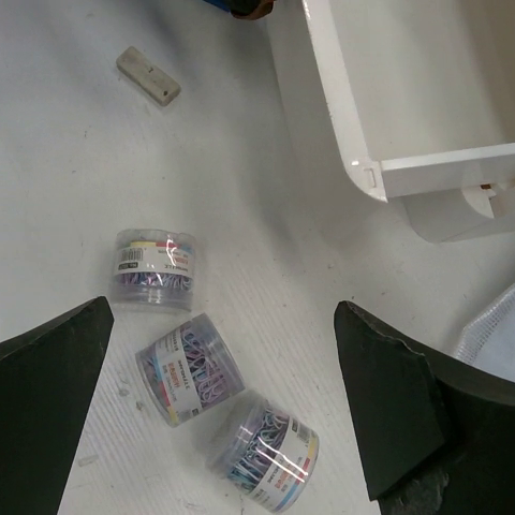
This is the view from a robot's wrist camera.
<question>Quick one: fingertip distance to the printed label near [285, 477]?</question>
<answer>around 6.1 inches</answer>
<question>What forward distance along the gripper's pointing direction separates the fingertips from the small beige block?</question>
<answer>around 9.9 inches</answer>
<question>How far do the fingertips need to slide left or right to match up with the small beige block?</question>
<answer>left 2.6 inches</answer>
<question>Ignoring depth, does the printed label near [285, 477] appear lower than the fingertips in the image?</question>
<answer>yes</answer>
